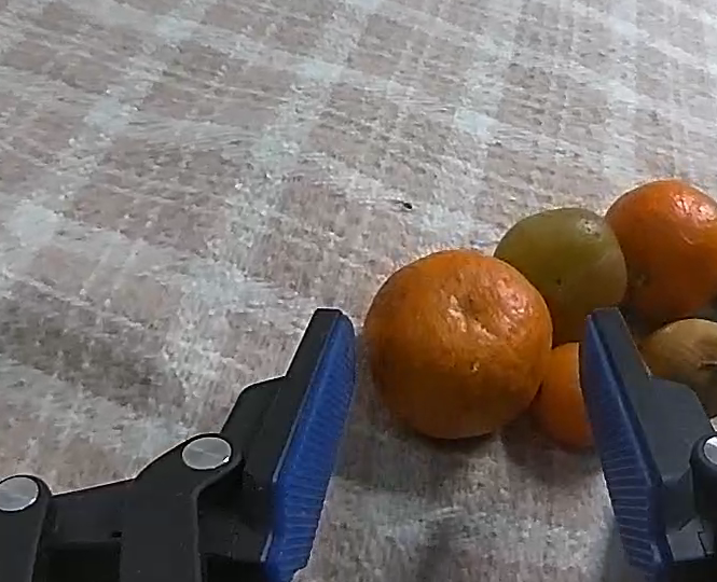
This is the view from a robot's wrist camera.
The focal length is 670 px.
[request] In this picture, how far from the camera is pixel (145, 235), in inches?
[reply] 5.9in.
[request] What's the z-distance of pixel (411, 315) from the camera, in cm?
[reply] 12.6cm.
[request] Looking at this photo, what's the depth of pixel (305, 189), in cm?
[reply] 16.6cm.
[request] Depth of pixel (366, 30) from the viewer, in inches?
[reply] 7.9in.
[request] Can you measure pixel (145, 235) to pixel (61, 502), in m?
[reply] 0.080m.
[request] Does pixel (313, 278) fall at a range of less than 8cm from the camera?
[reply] No.
